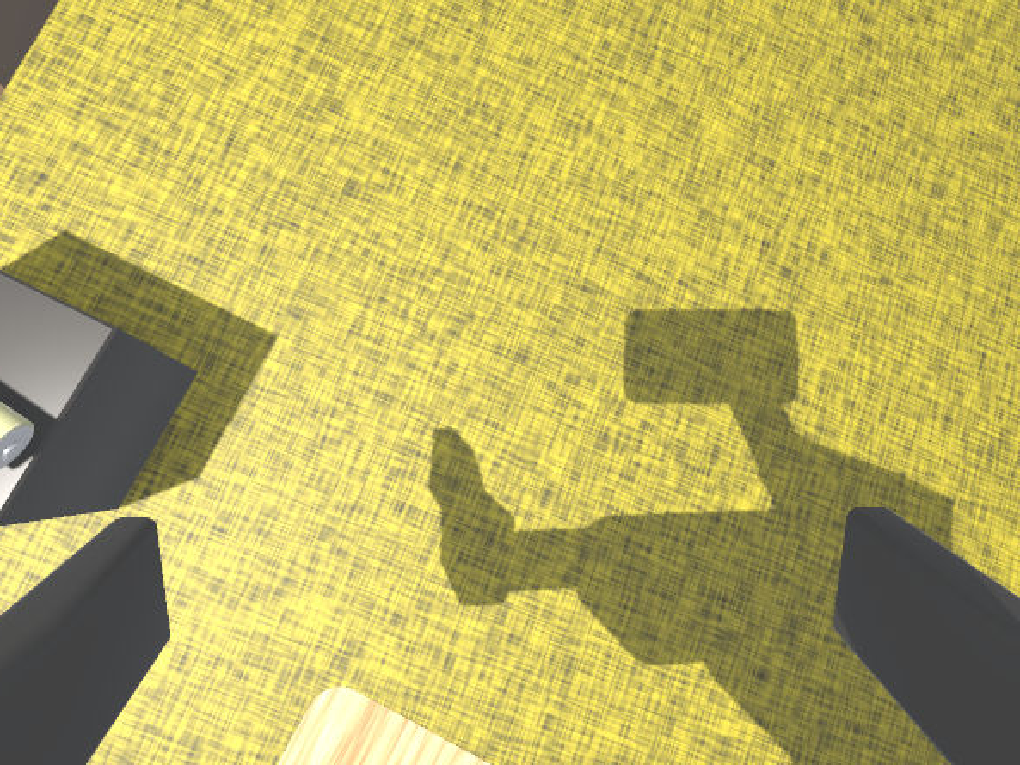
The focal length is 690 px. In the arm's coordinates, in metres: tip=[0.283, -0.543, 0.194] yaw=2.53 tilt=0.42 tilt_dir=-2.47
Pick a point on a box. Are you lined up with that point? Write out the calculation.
Box: at (50, 382)
Where the gripper would land: (428, 513)
Error right in the image ~ -0.099 m
Error up in the image ~ 0.038 m
Image right, in the arm's axes = (cos(yaw), sin(yaw)) = (cos(2.53), sin(2.53)) = (-0.819, 0.574)
Image up, in the arm's axes = (-sin(yaw), cos(yaw)) = (-0.574, -0.819)
Move = error right * image right + error up * image up = -0.099 * (-0.819, 0.574) + 0.038 * (-0.574, -0.819) = (0.059, -0.088) m
New position = tip + move = (0.283, -0.543) + (0.059, -0.088) = (0.342, -0.631) m
Distance to move = sqrt(0.059**2 + (-0.088)**2) = 0.106 m
Lined up (within 0.02 m)? 0.106 >= 0.02, so no
